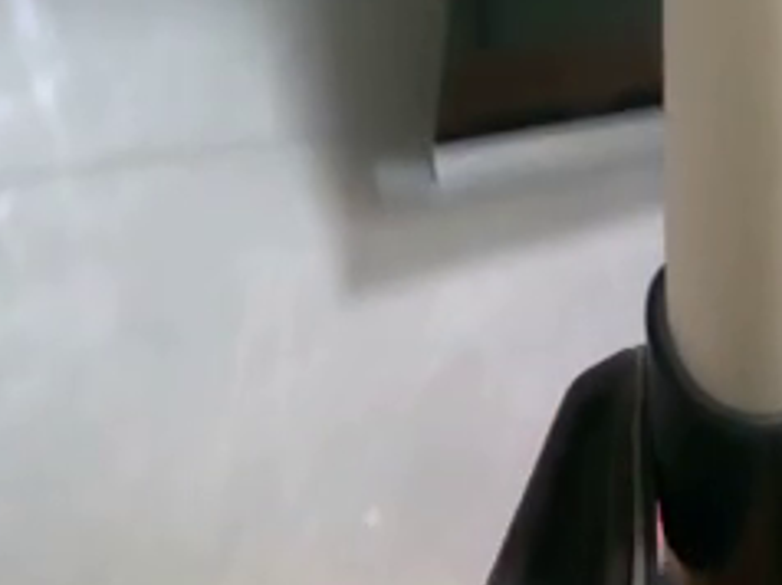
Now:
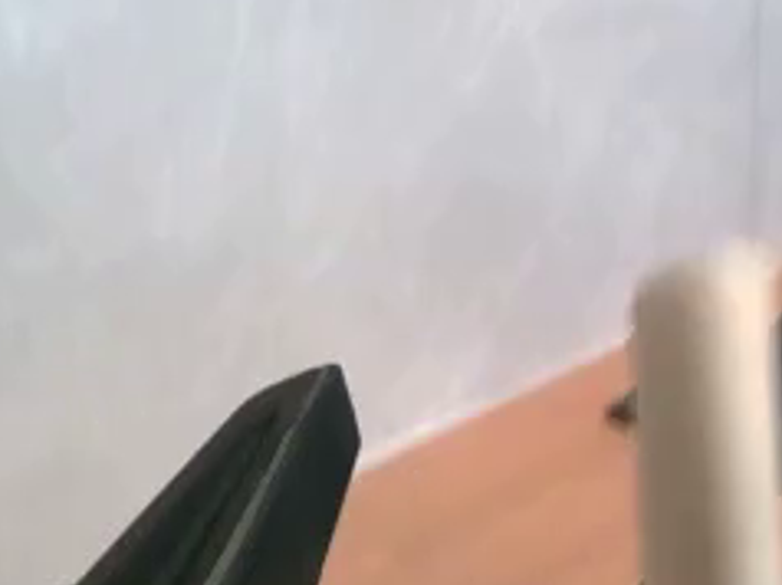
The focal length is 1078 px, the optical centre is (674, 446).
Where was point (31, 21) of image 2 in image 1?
[69, 375]
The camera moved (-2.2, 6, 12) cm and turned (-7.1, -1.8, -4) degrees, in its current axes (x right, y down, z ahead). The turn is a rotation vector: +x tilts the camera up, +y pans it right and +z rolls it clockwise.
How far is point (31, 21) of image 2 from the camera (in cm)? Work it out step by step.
Same point in image 1: (69, 375)
Lens distortion: too large to triangulate
Estimated depth ~ 51.2 cm
